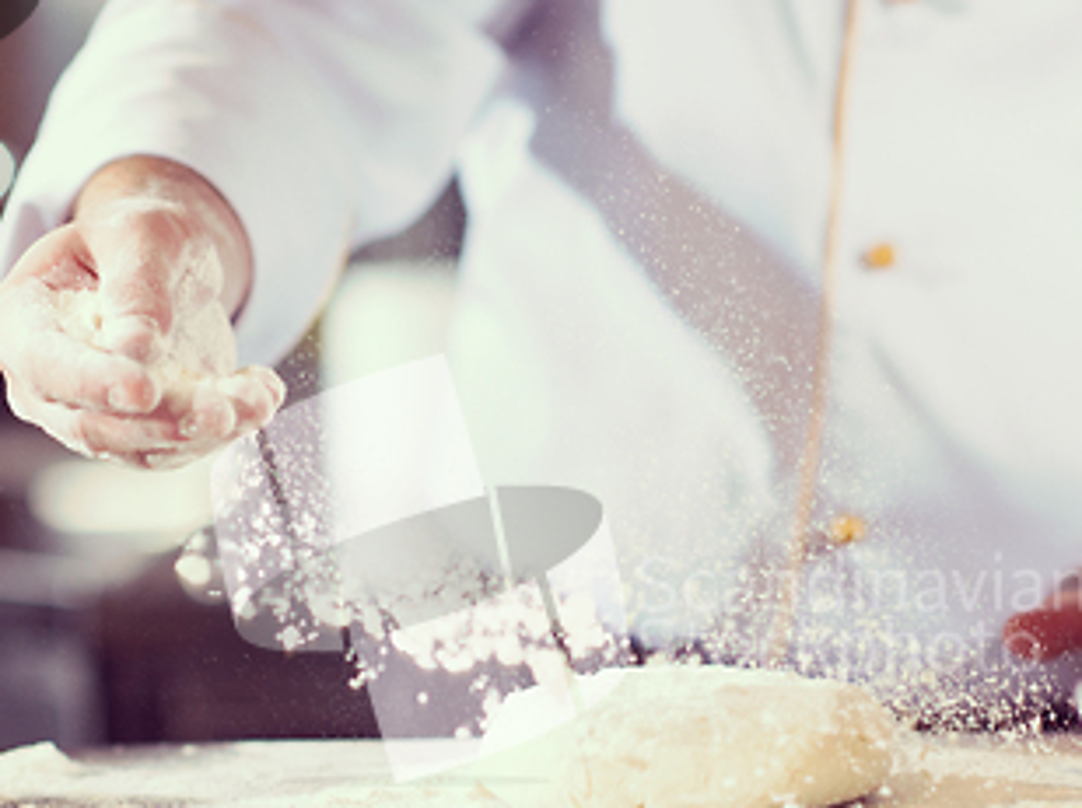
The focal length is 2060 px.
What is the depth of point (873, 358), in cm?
104.3
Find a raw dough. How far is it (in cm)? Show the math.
Position in the image: (688, 746)
Opposite edges: (474, 764), (894, 736)
Size in the image = √((894 - 474)² + (764 - 736)²) = 421 px
Actual size ≈ 14.4 cm
Depth = focal length · actual size / size in the image = 2060 · 14.4 / 421 = 70.5 cm
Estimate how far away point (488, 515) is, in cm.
103.6
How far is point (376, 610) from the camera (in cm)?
104.0
